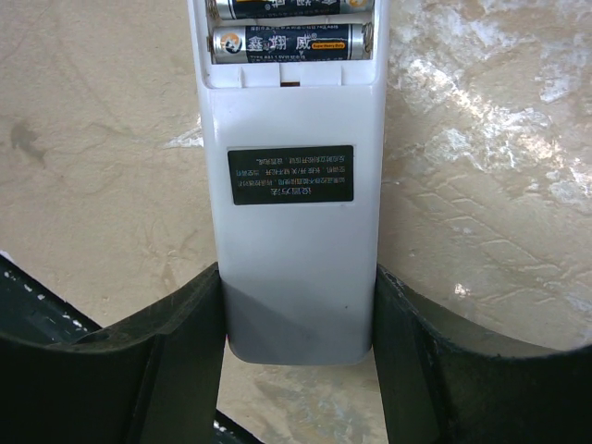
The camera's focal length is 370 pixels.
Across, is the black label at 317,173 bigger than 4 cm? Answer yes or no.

No.

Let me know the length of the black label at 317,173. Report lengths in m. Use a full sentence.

The real-world length of the black label at 317,173 comes to approximately 0.04 m.

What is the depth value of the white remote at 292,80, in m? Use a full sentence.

The estimated depth of the white remote at 292,80 from the camera is 0.10 m.

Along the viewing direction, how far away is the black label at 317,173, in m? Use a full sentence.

The range from the camera to the black label at 317,173 is 0.11 m.

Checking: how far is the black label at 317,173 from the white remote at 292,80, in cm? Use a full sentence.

The distance of the black label at 317,173 from the white remote at 292,80 is about 3 cm.

